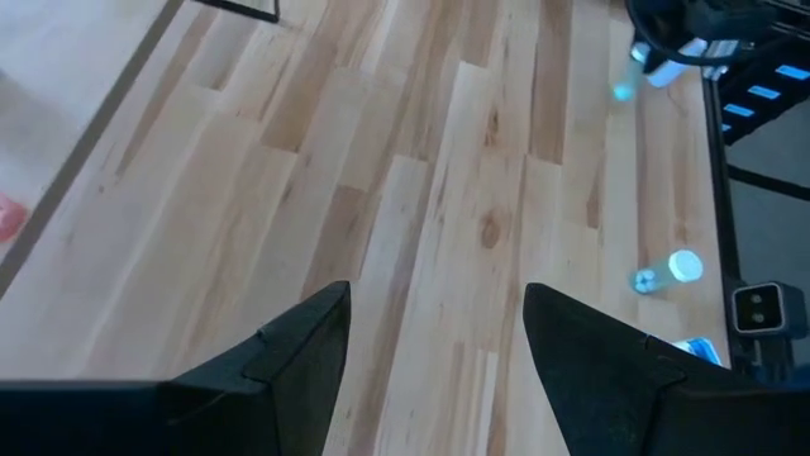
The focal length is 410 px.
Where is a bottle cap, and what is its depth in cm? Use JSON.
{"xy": [685, 260], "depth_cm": 34.7}
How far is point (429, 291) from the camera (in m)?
0.364
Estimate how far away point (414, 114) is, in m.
0.432
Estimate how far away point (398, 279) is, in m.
0.364
